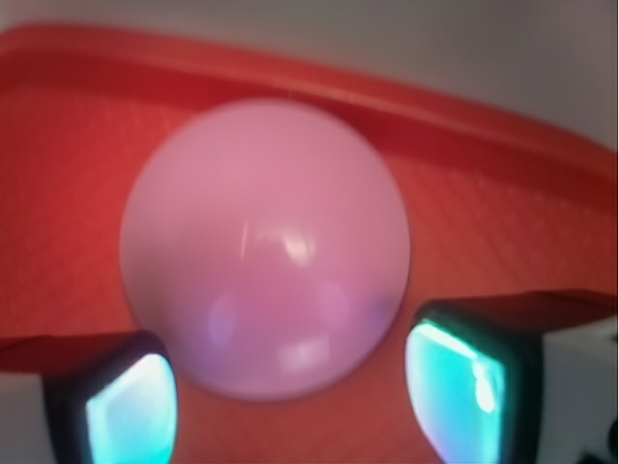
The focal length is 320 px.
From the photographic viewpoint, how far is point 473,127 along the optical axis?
10.0 cm

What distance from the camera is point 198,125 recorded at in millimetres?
77

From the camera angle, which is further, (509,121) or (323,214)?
(509,121)

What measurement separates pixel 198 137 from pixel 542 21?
0.511 ft

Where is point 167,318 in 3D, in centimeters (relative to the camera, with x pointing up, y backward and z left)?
(-1.8, -7.1, 2.8)

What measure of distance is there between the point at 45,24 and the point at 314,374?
0.142m

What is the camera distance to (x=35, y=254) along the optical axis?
0.337ft

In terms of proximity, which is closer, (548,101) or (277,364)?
(277,364)

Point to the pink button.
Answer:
[262, 242]

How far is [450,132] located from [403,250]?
5.3cm

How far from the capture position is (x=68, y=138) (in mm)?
108

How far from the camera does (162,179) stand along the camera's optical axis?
7.5 cm

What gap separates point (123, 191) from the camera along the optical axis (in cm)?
10.6

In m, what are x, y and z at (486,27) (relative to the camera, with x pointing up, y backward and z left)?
(0.085, -0.120, -0.078)

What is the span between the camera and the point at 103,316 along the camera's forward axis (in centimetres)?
10.1

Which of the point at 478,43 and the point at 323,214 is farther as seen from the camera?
the point at 478,43

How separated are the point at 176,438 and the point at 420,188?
0.115 meters

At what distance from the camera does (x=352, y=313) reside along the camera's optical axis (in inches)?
2.82
